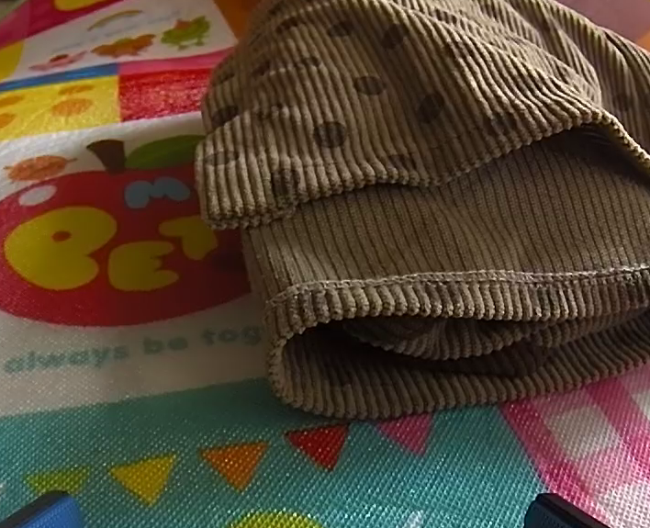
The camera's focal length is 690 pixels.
**Question:** How far back from the lens is the colourful cartoon play mat near (135, 466) in centimeters?
**Answer:** 16.0

**Question:** What's the spatial distance between pixel (132, 417) and the colourful cartoon play mat near (135, 466) in centimeters?
**Answer:** 1.7

**Question:** Guess how far the brown corduroy garment near (465, 172) is from the lens. Use centimeters.
**Answer:** 19.1

**Question:** camera to pixel (10, 389) distance pls
Use centimeters.
**Answer:** 17.8

**Question:** What's the z-distance of pixel (139, 23) from the camera in centimeters?
**Answer:** 60.1

**Question:** Distance of the brown corduroy garment near (465, 172) relative to pixel (587, 480) in centimeters?
**Answer:** 9.1

